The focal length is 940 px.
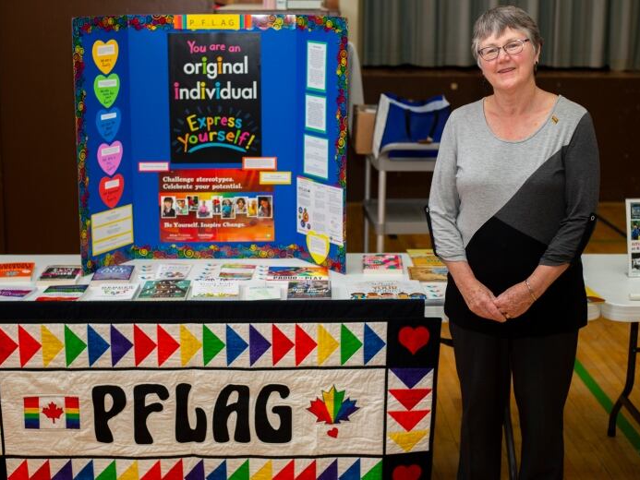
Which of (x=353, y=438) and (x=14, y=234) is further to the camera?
(x=14, y=234)

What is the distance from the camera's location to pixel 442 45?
7.44 meters

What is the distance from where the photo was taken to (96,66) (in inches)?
113

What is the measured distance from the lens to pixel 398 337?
2.77m

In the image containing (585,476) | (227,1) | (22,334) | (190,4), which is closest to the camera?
(22,334)

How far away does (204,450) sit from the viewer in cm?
284

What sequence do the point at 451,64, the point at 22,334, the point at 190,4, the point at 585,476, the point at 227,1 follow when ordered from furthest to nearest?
the point at 451,64, the point at 227,1, the point at 190,4, the point at 585,476, the point at 22,334

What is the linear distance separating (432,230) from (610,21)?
5.69 meters

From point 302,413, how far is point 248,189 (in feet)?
2.51

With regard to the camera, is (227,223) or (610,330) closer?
(227,223)

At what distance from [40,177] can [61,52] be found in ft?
2.19

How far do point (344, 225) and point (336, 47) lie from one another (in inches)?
22.0

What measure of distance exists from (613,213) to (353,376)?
15.7ft

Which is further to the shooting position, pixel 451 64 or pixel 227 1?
pixel 451 64

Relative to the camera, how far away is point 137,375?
109 inches

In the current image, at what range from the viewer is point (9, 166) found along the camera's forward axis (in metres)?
4.91

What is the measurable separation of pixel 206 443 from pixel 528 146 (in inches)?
51.4

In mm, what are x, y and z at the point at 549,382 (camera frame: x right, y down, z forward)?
(598, 371, 2443)

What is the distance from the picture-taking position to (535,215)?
2349mm

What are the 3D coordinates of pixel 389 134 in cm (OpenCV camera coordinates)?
(38, -58, 512)

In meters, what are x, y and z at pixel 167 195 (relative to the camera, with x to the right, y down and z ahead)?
(-0.50, -0.15, 3.09)

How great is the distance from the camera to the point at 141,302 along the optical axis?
2.74m

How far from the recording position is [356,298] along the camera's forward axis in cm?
277
